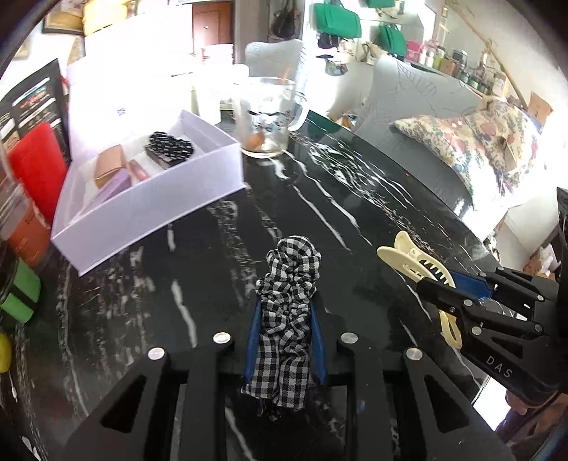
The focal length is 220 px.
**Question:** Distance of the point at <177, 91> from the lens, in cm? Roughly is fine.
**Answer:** 33 cm.

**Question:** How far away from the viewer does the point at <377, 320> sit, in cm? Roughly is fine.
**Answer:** 15 cm.

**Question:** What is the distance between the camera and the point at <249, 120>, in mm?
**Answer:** 244 mm.

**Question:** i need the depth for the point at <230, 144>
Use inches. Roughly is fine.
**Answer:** 9 in.

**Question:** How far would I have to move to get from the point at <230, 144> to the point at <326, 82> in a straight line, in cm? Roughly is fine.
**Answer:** 210 cm.

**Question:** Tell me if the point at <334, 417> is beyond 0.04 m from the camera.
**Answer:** Yep.

